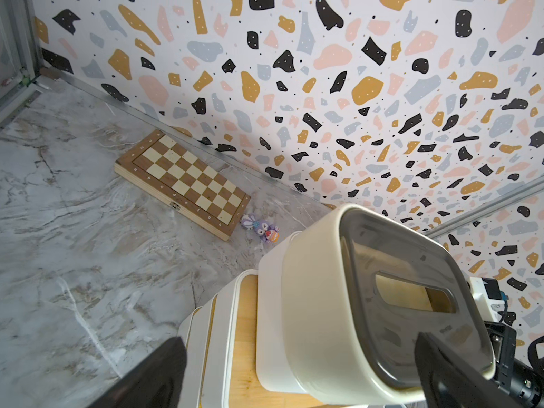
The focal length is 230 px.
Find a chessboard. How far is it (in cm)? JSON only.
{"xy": [160, 167], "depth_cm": 46.0}
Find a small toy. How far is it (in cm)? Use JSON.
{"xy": [266, 230], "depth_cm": 55.4}
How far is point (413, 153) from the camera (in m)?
0.641
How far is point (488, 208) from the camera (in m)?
0.804
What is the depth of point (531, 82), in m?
0.492
